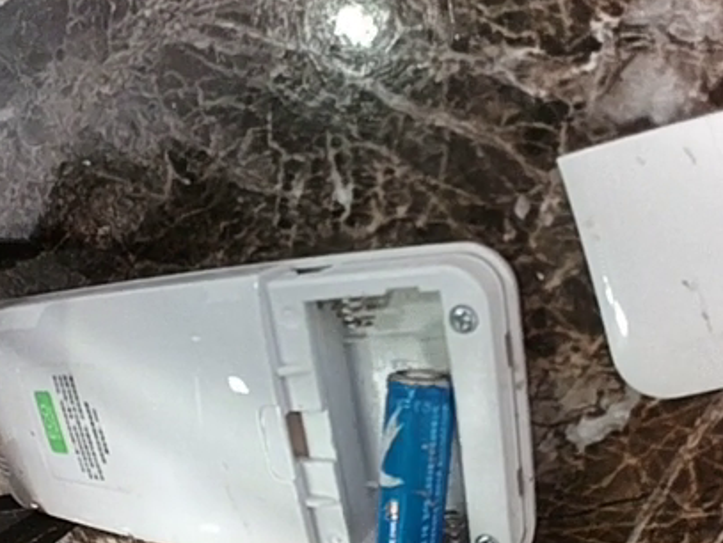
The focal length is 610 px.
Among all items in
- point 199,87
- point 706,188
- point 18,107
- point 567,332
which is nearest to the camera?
point 706,188

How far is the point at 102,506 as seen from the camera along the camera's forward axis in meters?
0.12

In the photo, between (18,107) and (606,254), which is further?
(18,107)

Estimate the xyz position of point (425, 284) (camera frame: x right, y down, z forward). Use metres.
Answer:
(0.009, 0.002, 0.083)

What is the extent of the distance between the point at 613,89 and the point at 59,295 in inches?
4.32

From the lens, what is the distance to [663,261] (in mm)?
71

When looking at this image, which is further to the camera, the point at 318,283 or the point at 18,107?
the point at 18,107

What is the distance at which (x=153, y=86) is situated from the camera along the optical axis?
0.375 feet

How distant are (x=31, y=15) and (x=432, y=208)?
11.4 cm

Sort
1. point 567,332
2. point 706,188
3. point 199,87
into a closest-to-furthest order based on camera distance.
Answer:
1. point 706,188
2. point 567,332
3. point 199,87

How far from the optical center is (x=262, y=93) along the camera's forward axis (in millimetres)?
104

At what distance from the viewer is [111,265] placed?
128 millimetres

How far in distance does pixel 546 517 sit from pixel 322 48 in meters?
0.09

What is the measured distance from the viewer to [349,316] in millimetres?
97

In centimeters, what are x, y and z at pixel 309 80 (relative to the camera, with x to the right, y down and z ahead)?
(-0.9, -3.2, 10.0)

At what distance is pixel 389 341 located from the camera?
97mm

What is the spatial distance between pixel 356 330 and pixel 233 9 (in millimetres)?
62

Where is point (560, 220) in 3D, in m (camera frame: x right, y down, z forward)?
(0.029, -0.008, 0.086)

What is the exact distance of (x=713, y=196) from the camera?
0.07 metres

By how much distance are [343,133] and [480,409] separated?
0.161 feet

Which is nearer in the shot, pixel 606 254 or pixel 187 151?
pixel 606 254

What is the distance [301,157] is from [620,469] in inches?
2.92

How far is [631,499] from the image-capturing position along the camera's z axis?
87 mm
